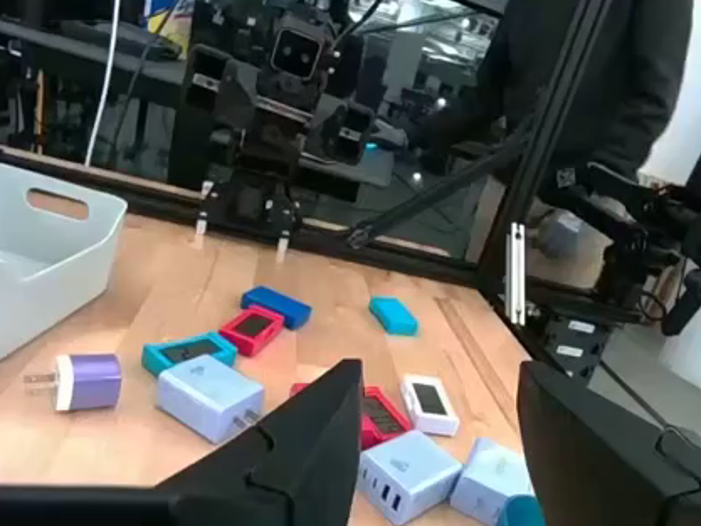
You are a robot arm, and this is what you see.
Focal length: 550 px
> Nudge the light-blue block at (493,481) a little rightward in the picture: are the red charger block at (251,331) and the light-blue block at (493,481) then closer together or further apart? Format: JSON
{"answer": "further apart"}
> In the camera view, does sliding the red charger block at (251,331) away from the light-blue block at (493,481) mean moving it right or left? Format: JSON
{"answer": "left"}
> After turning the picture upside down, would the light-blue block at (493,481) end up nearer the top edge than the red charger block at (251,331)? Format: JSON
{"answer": "yes"}
